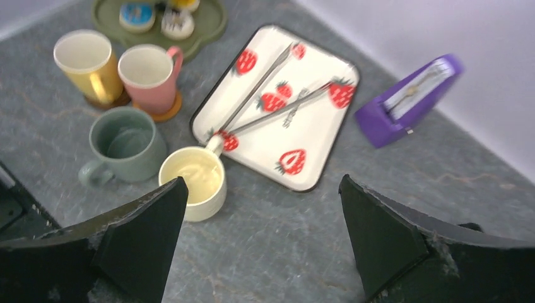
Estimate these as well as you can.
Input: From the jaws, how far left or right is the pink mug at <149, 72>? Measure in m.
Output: left by 0.205
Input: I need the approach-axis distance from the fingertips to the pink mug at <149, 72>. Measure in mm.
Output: 333
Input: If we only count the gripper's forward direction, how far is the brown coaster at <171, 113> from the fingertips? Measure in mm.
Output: 299
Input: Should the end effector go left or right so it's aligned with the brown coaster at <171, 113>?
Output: left
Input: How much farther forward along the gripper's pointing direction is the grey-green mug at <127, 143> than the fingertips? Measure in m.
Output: 0.233
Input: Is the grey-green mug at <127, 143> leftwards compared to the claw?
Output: yes
